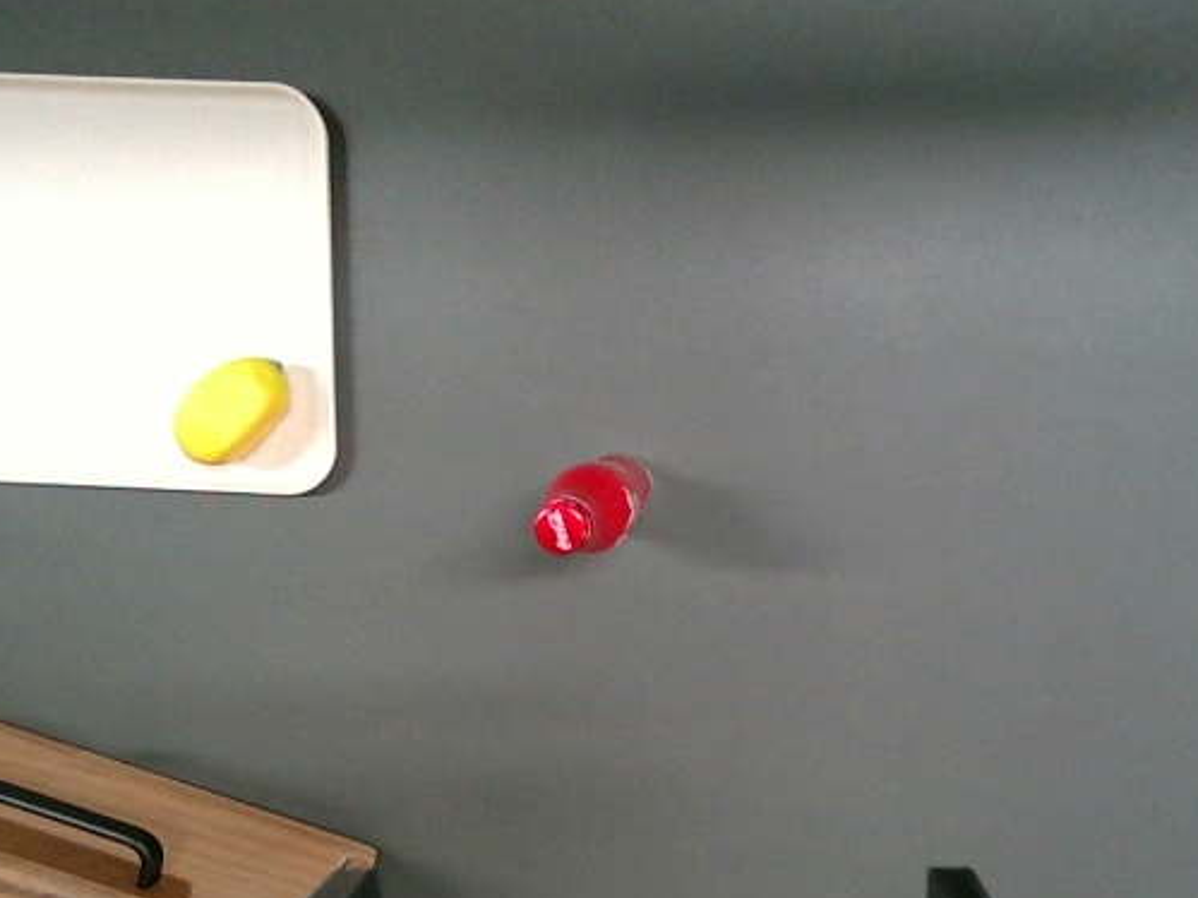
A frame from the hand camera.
In this photo, of the small red coke bottle and the small yellow fruit, the more distant one is the small yellow fruit.
